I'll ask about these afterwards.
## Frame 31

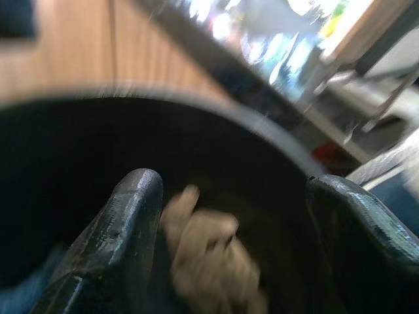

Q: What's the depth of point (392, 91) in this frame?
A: Approx. 0.409 m.
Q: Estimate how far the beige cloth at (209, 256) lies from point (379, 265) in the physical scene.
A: Approx. 0.261 m.
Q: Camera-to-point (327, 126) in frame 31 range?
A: Approx. 0.420 m.
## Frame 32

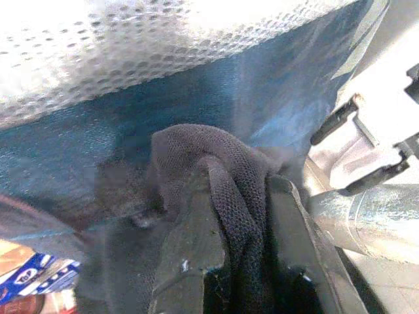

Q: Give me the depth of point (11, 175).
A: Approx. 0.189 m.
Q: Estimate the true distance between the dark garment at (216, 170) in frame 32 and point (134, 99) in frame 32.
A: Approx. 0.131 m.
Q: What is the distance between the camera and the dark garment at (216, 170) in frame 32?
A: Approx. 0.079 m.
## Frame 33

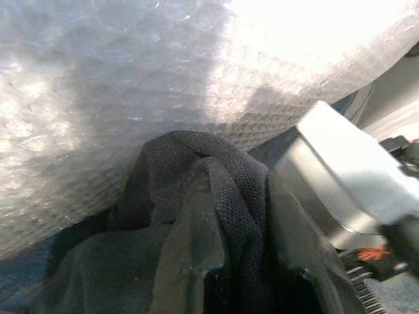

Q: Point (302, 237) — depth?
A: Approx. 0.062 m.
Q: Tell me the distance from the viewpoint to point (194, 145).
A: Approx. 0.106 m.
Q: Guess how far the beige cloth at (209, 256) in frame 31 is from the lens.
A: Approx. 0.303 m.
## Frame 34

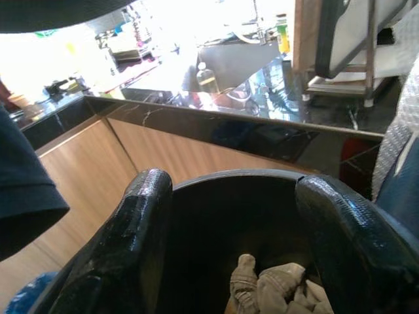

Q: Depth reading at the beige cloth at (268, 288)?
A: Approx. 0.301 m.
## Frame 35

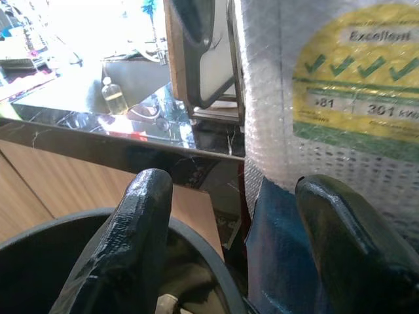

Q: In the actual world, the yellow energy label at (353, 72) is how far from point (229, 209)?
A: Approx. 0.382 m.
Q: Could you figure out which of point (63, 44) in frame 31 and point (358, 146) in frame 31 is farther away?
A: Point (63, 44) in frame 31.
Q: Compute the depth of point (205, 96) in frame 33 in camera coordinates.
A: Approx. 0.111 m.
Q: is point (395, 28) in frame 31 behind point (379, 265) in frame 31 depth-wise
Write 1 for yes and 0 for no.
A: 1
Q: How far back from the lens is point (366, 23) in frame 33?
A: Approx. 0.141 m.
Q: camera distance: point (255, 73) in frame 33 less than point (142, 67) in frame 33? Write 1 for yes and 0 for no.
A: 0
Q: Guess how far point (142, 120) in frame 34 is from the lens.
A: Approx. 0.921 m.
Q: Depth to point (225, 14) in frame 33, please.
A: Approx. 0.084 m.
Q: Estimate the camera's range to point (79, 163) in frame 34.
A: Approx. 1.139 m.
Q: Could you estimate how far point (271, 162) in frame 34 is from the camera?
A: Approx. 0.570 m.
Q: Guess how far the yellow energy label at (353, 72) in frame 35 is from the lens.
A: Approx. 0.147 m.
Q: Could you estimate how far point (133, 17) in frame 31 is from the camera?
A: Approx. 0.909 m.
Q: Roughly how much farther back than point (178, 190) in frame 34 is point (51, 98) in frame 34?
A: Approx. 0.946 m.
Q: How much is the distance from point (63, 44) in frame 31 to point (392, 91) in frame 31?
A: Approx. 1.092 m.
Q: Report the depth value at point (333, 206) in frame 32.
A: Approx. 0.381 m.
